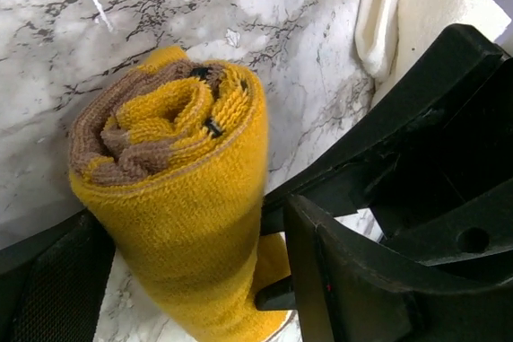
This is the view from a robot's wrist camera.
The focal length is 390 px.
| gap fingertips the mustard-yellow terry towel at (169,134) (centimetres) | 4.9 |
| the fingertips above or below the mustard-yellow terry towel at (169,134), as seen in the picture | below |
